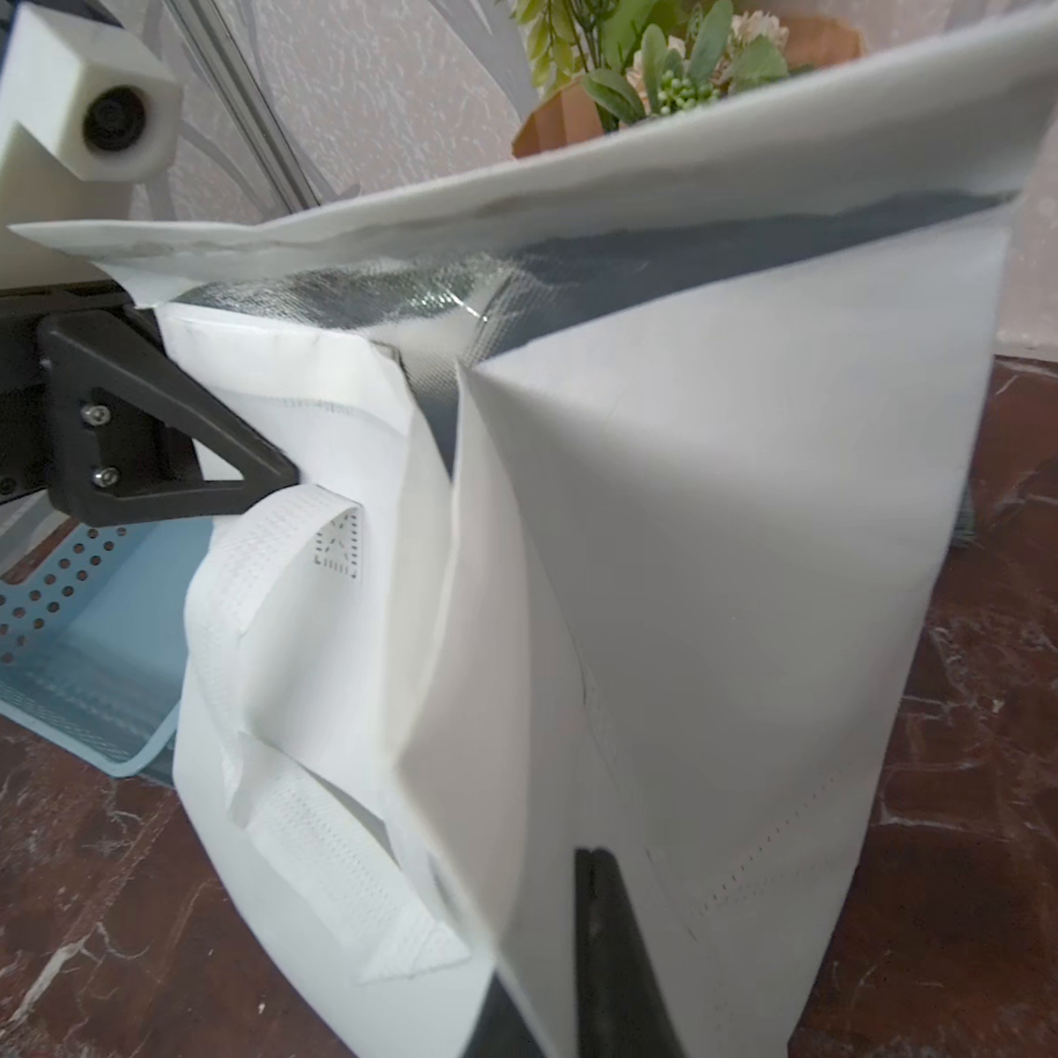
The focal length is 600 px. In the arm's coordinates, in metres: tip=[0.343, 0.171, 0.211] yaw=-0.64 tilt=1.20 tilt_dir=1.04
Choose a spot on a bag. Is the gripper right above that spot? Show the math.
Bag: pixel (614, 372)
Spot straight below the gripper: (711, 1007)
Error right in the image ≈ 0.021 m (as if seen from straight overhead; perspective puts the point's pixel left of the landing spot)
Error up in the image ≈ 0.053 m
Image right, in the arm's axes = (cos(yaw), sin(yaw)) = (cos(-0.64), sin(-0.64)) = (0.802, -0.597)
Image up, in the arm's axes = (-sin(yaw), cos(yaw)) = (0.597, 0.802)
Move = error right * image right + error up * image up = 0.021 * (0.802, -0.597) + 0.053 * (0.597, 0.802) = (0.048, 0.030) m
Target = tip + move = (0.343, 0.171) + (0.048, 0.030) = (0.391, 0.201) m
Distance to move = sqrt(0.048^2 + 0.030^2) = 0.057 m
Lined up (within 0.02 m)? 0.057 >= 0.02, so no
